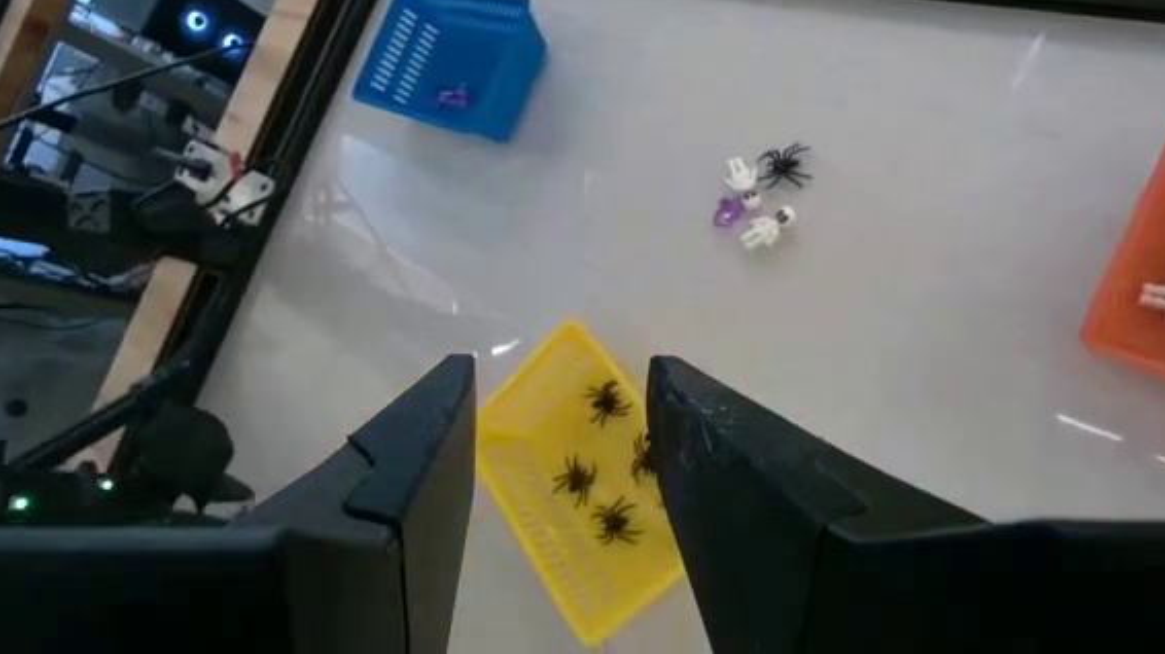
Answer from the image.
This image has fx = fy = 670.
| estimated width of the yellow basket | 0.090 m. |
| the yellow basket len | 0.151 m. |
| sensor-to-white skeleton at (762, 231) distance | 0.406 m. |
| measured depth of the yellow basket | 0.413 m. |
| camera range to the black spider at (575, 480) | 0.443 m. |
